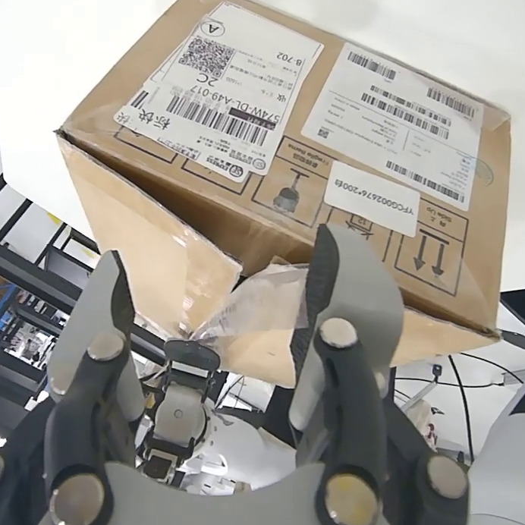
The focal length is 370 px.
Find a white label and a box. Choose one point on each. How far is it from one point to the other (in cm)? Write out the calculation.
White label: pixel (375, 111), depth ~ 20.9 cm
Box: pixel (240, 128), depth ~ 18.8 cm
Offset in the image plane ~ 8.1 cm
Depth offset = 20.9 - 18.8 = 2.1 cm
Total distance = sqrt(offset in the image plane**2 + depth offset**2) = sqrt(8.1**2 + 2.1**2) = 8.4 cm
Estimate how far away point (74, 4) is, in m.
0.311
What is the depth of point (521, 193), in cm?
28.1
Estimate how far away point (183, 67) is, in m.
0.200
